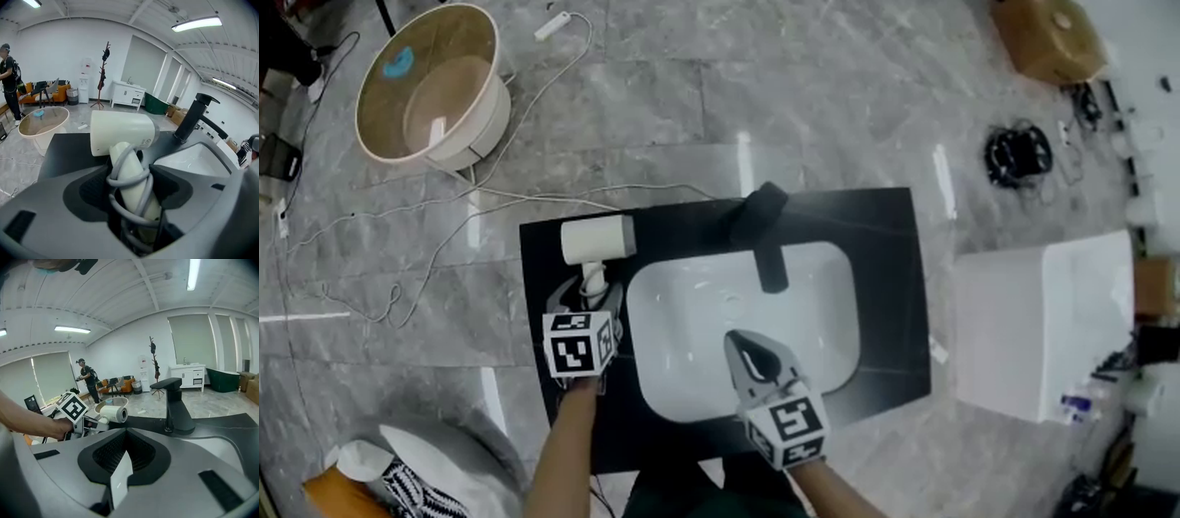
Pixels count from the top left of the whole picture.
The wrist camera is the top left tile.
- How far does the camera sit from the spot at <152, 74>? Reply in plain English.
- Around 2.43 m.
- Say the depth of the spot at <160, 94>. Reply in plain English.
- 3.08 m, roughly.
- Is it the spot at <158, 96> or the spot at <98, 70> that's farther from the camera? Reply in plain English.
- I'd go with the spot at <158, 96>.
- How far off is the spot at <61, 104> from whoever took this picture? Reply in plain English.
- Around 1.57 m.
